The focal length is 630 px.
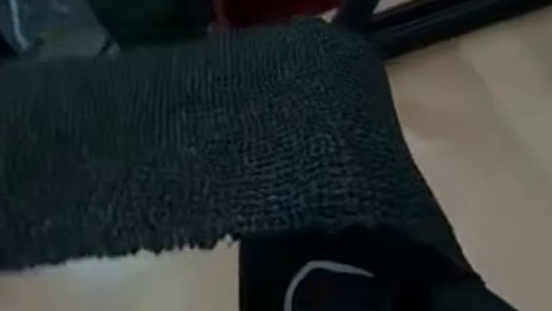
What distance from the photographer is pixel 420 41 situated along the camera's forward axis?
553 mm

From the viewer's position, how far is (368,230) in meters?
0.095

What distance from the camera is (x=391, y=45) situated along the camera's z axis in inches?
21.85

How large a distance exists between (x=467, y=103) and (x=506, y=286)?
186mm

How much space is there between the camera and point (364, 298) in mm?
82

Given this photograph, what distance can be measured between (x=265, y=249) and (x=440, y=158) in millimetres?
326

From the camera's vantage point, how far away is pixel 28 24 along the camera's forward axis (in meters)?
4.771

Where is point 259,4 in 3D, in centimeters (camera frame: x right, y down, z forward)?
(-4.4, -44.1, 187.2)

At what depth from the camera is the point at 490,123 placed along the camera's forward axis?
1.378ft

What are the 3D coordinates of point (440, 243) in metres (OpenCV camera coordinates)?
(0.026, 0.014, 0.098)

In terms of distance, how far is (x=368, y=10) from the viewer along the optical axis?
553mm

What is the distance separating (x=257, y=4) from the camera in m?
1.872

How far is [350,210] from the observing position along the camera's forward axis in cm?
9.7

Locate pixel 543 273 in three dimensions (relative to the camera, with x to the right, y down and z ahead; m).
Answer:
(0.131, 0.058, 0.295)
